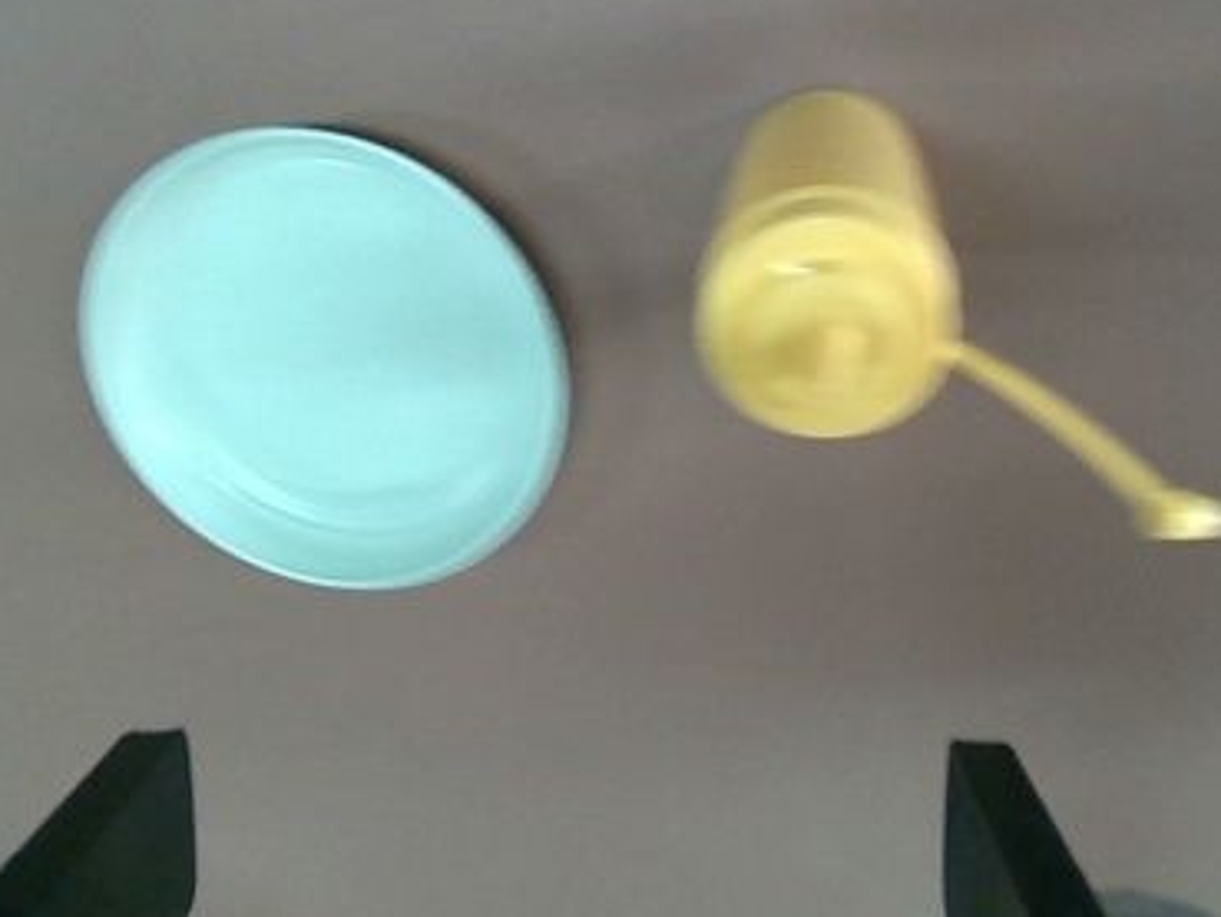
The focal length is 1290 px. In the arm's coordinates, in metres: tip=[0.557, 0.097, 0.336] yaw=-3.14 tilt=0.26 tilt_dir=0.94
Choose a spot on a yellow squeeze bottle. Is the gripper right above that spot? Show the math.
Yellow squeeze bottle: pixel (832, 276)
Spot straight below the gripper: (724, 315)
Offset right in the picture: about 0.027 m
Offset up in the picture: about 0.012 m
Picture right, in the arm's axes = (cos(yaw), sin(yaw)) = (cos(-3.14), sin(-3.14)) = (-1.000, -0.002)
Picture up, in the arm's axes = (-sin(yaw), cos(yaw)) = (0.002, -1.000)
Move = offset right * picture right + offset up * picture up = 0.027 * (-1.000, -0.002) + 0.012 * (0.002, -1.000) = (-0.027, -0.012) m
New position = tip + move = (0.557, 0.097) + (-0.027, -0.012) = (0.530, 0.085) m
Distance to move = sqrt((-0.027)^2 + (-0.012)^2) = 0.030 m
Lined up (within 0.02 m)? 0.030 >= 0.02, so no
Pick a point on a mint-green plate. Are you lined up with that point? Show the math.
Mint-green plate: pixel (322, 345)
Spot straight below the gripper: (724, 315)
Offset right in the picture: about -0.183 m
Offset up in the picture: about -0.079 m
Picture right, in the arm's axes = (cos(yaw), sin(yaw)) = (cos(-3.14), sin(-3.14)) = (-1.000, -0.002)
Picture up, in the arm's axes = (-sin(yaw), cos(yaw)) = (0.002, -1.000)
Move = offset right * picture right + offset up * picture up = -0.183 * (-1.000, -0.002) + (-0.079) * (0.002, -1.000) = (0.183, 0.079) m
New position = tip + move = (0.557, 0.097) + (0.183, 0.079) = (0.740, 0.176) m
Distance to move = sqrt(0.183^2 + 0.079^2) = 0.199 m
Lined up (within 0.02 m)? 0.199 >= 0.02, so no
